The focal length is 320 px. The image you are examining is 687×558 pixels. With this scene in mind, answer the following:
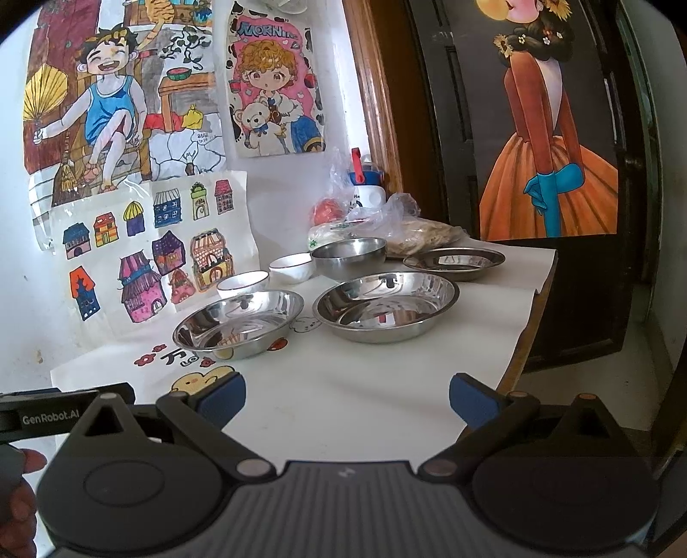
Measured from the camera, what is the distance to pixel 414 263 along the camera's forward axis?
0.53m

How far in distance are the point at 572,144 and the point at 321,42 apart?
0.86 m

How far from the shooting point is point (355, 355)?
0.31 m

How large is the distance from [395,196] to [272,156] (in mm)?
276

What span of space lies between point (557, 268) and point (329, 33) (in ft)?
3.49

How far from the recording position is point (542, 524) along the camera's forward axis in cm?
3.4

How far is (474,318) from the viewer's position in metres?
0.34

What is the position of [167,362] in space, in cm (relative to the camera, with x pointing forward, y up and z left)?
(34.2, -7.9, 22.1)

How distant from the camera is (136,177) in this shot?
0.41 metres

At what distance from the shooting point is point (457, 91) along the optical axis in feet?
2.55

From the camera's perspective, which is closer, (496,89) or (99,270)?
(99,270)

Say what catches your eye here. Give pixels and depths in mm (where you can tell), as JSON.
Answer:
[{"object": "deep steel bowl", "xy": [348, 253]}, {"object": "shallow steel plate", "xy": [454, 260], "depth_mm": 521}]

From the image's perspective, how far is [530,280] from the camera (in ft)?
1.32

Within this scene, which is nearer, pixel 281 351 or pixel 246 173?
pixel 281 351

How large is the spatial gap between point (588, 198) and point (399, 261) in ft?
2.79

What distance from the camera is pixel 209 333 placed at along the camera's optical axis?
1.248 feet

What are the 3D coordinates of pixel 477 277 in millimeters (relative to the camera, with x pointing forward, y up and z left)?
(442, 31, -191)
